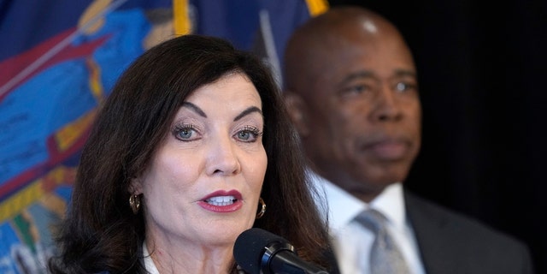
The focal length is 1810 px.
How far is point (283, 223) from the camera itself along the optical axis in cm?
399

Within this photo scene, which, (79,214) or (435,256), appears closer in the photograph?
(79,214)

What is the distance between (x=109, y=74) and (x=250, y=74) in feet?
3.18

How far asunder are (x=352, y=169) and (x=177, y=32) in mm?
681

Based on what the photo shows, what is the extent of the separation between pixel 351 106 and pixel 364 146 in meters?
0.12

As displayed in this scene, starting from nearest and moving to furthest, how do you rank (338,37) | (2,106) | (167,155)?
1. (167,155)
2. (2,106)
3. (338,37)

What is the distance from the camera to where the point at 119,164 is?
11.9 ft

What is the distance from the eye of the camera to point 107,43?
4.71m

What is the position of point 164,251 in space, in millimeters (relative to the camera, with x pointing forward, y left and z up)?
(3693, 222, -232)

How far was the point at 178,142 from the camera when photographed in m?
3.55

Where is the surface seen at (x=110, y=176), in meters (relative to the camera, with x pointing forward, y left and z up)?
(3.65, 0.33, -0.08)

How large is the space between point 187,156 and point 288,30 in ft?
6.43

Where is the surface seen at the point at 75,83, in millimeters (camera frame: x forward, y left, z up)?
(4630, 505, 136)

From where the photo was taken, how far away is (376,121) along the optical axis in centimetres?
511

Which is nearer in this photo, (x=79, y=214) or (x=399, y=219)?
(x=79, y=214)

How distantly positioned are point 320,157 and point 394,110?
0.27m

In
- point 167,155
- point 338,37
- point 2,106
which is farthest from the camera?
point 338,37

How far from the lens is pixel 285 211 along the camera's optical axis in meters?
3.97

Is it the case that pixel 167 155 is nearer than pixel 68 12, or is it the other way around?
pixel 167 155

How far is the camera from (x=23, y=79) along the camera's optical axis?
452cm

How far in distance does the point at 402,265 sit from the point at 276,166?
3.64ft

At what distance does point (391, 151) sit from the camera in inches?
200

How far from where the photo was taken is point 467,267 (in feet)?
16.5
